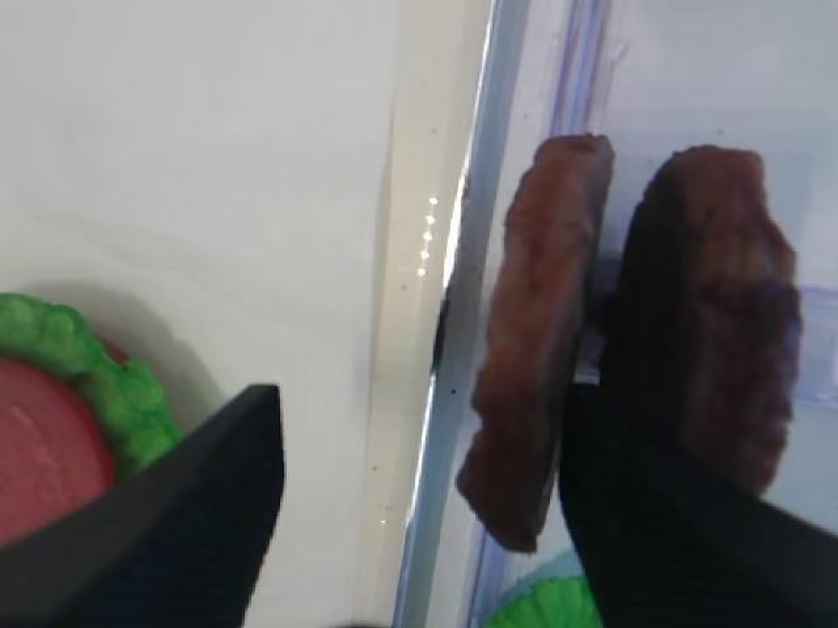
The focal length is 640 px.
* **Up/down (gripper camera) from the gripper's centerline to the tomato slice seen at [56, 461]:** down
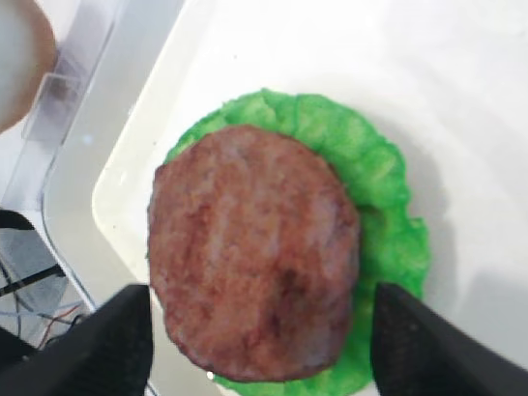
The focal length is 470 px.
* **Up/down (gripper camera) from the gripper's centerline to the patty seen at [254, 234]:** up
